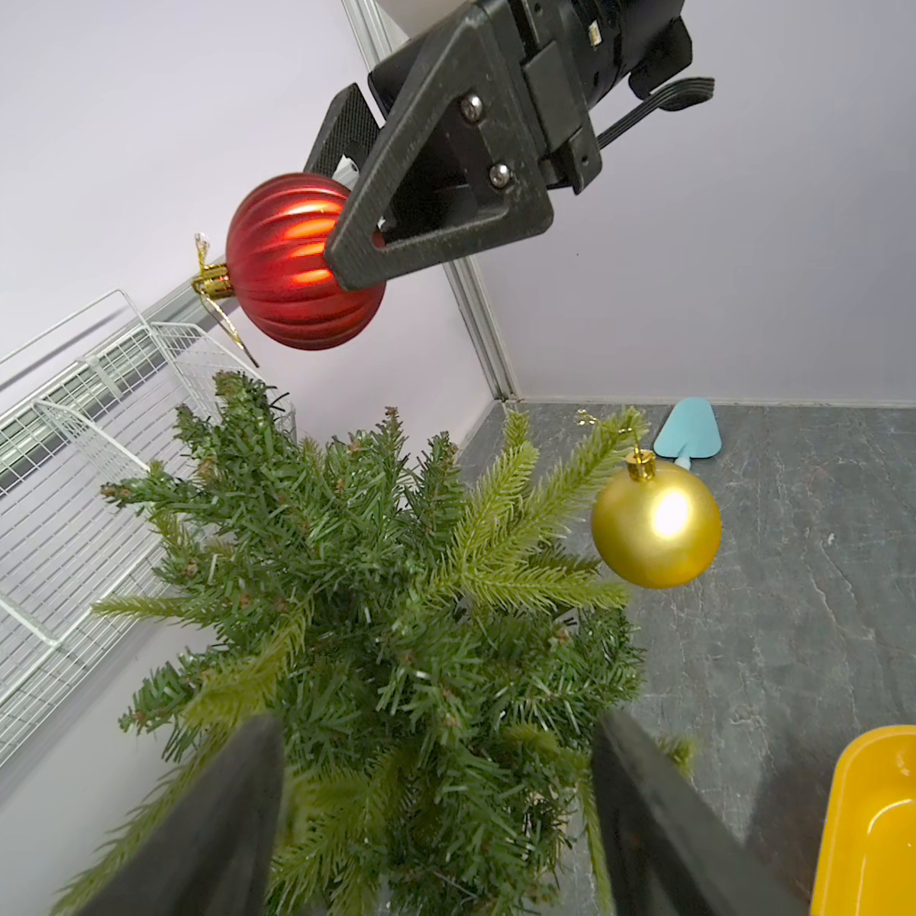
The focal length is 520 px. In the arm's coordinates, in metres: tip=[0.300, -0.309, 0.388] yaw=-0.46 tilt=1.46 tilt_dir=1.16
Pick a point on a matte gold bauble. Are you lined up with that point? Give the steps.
Matte gold bauble: at (656, 513)
Spot straight below the gripper: below the picture
Offset right in the picture ≈ 0.073 m
Offset up in the picture ≈ 0.129 m
Picture right, in the arm's axes = (cos(yaw), sin(yaw)) = (cos(-0.46), sin(-0.46)) = (0.896, -0.444)
Picture up, in the arm's axes = (-sin(yaw), cos(yaw)) = (0.444, 0.896)
Move = offset right × picture right + offset up × picture up = 0.073 × (0.896, -0.444) + 0.129 × (0.444, 0.896) = (0.123, 0.083) m
Goal = tip + move = (0.300, -0.309) + (0.123, 0.083) = (0.423, -0.226) m
Length of the move = √(0.123² + 0.083²) = 0.148 m
Lined up (within 0.02 m)? 0.148 ≥ 0.02, so no
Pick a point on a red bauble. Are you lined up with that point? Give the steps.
Red bauble: at (300, 310)
Spot straight below the gripper: below the picture
Offset right in the picture ≈ -0.022 m
Offset up in the picture ≈ 0.113 m
Picture right, in the arm's axes = (cos(yaw), sin(yaw)) = (cos(-0.46), sin(-0.46)) = (0.896, -0.444)
Picture up, in the arm's axes = (-sin(yaw), cos(yaw)) = (0.444, 0.896)
Move = offset right × picture right + offset up × picture up = -0.022 × (0.896, -0.444) + 0.113 × (0.444, 0.896) = (0.030, 0.111) m
Goal = tip + move = (0.300, -0.309) + (0.030, 0.111) = (0.330, -0.198) m
Length of the move = √(0.030² + 0.111²) = 0.115 m
Lined up (within 0.02 m)? 0.115 ≥ 0.02, so no
